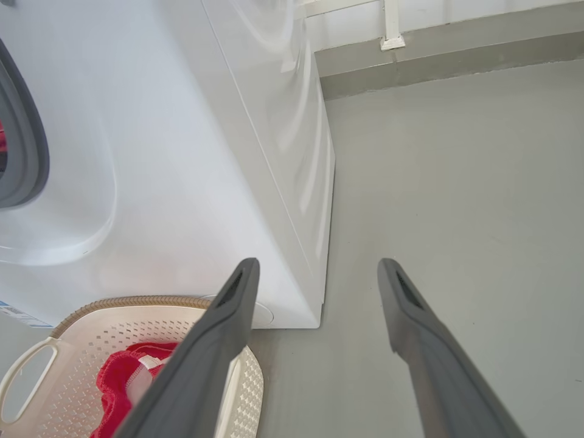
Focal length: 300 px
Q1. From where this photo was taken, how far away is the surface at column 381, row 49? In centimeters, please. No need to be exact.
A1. 89 centimeters.

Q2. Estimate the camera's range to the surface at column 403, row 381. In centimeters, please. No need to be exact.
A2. 36 centimeters.

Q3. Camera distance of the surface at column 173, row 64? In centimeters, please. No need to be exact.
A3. 17 centimeters.

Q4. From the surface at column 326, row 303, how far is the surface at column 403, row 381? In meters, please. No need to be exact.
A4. 0.15 meters.

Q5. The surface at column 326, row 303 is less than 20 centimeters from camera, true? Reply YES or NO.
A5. NO.

